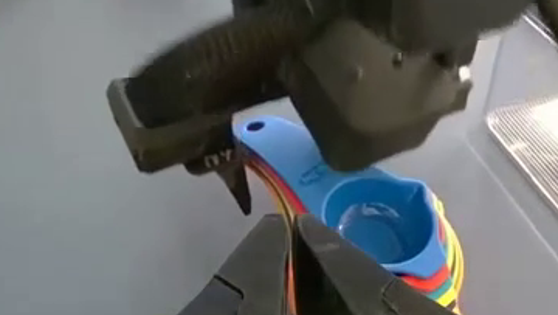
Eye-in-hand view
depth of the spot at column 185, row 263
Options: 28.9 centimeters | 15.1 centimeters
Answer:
28.9 centimeters
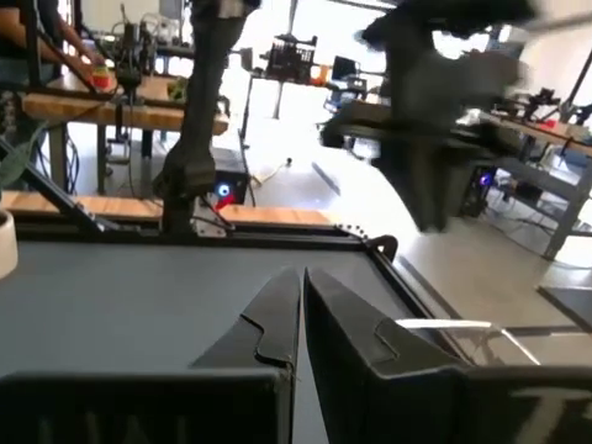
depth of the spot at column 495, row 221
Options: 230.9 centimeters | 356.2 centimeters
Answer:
356.2 centimeters
